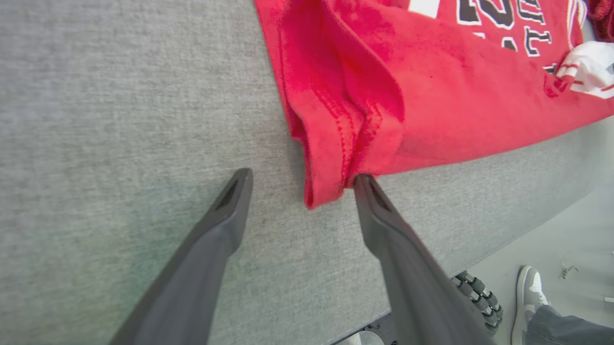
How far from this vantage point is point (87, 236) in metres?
0.079

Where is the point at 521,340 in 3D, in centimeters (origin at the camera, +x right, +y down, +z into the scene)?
(63.4, 49.7, 76.1)

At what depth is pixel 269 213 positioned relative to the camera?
10.9 cm

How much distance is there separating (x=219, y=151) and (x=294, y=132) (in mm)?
32

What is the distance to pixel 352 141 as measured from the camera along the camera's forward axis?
0.352ft

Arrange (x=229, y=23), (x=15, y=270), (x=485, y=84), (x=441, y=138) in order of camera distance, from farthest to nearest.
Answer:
(x=485, y=84) > (x=441, y=138) > (x=229, y=23) > (x=15, y=270)

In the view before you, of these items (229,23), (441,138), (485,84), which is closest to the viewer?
(229,23)

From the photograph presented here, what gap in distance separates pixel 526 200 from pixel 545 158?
0.163ft

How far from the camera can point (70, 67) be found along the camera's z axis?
0.243 ft

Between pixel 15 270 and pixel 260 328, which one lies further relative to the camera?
pixel 260 328

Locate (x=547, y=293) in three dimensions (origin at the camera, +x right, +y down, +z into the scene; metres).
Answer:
(0.833, 0.422, 0.894)

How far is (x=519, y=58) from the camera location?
194 mm

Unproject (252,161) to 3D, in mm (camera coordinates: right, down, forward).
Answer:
(-22, -5, 104)

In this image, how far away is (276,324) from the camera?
11.6 centimetres

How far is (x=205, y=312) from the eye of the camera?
2.55 inches

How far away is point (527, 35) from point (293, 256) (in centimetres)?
26.3

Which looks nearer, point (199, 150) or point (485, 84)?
point (199, 150)

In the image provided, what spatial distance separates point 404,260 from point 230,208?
5.2cm

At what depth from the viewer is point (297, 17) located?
103mm

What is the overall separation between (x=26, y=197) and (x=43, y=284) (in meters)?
0.028

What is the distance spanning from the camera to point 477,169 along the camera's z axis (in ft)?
0.589

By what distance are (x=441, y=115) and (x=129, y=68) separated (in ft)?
0.450
